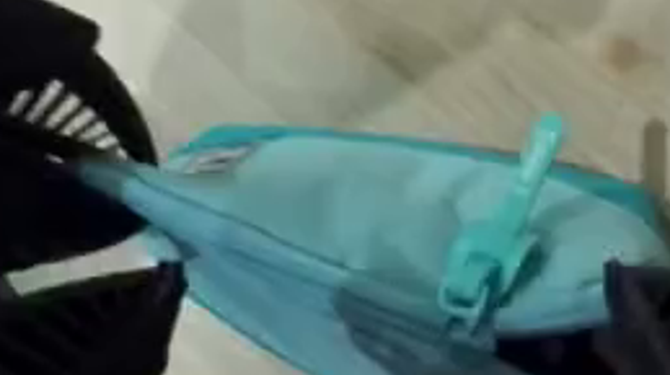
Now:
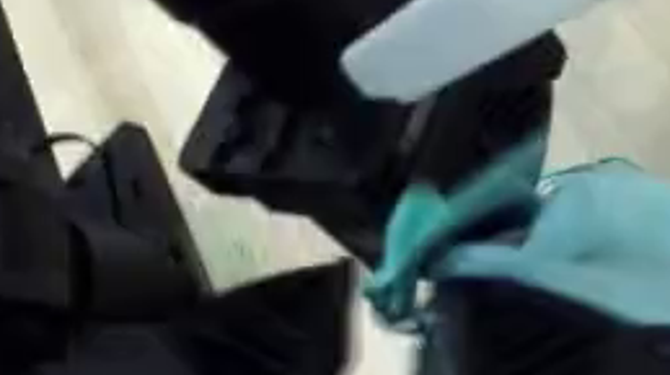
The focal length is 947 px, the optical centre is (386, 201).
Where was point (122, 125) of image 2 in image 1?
out of view
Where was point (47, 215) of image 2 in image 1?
out of view
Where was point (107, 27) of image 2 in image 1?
out of view
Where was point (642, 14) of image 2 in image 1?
out of view
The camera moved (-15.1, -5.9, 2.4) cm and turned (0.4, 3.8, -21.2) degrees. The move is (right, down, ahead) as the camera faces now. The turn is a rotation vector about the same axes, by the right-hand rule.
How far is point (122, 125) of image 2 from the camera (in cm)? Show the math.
In image 1: out of view, so can't triangulate
Depth by eye ≈ 54.3 cm
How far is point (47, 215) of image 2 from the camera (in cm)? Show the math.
In image 1: out of view, so can't triangulate
Depth by eye ≈ 40.3 cm
